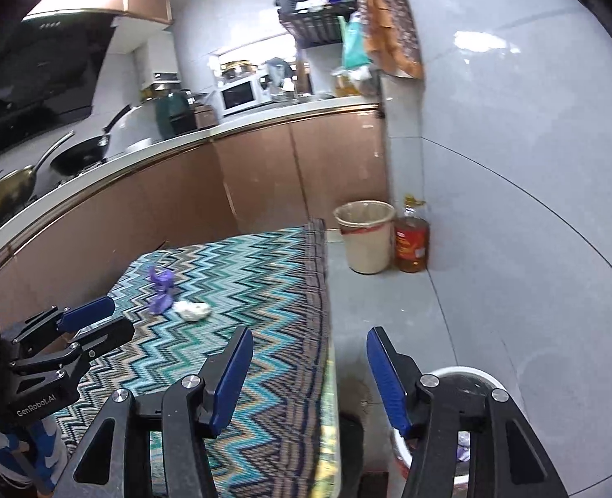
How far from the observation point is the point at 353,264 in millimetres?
1198

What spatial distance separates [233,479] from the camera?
6.42 inches

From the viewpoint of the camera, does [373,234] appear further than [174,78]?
No

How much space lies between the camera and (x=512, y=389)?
1.063 ft

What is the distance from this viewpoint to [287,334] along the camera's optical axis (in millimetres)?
335

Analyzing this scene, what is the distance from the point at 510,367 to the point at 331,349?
15.88 inches

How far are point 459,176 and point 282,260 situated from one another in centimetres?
55.2

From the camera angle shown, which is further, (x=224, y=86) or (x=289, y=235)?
(x=224, y=86)

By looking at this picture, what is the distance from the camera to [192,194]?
1115 millimetres

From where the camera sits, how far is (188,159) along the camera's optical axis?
3.542ft

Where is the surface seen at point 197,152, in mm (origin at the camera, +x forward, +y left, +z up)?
(1148, 553, 502)

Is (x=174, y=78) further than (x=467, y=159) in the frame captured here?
Yes

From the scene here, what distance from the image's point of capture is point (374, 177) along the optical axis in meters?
1.258

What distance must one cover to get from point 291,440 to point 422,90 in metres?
1.077

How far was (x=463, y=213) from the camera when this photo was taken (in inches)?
24.78

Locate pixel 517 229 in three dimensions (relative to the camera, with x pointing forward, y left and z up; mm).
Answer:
(349, -391, 45)

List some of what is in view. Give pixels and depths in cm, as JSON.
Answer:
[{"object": "oil bottle", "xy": [411, 241], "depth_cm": 105.6}, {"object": "beige bin", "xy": [364, 239], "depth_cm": 107.3}, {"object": "tissue", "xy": [192, 308], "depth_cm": 39.2}, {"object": "wrapper", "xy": [161, 304], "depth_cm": 43.5}]

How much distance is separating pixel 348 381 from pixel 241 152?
3.989 ft
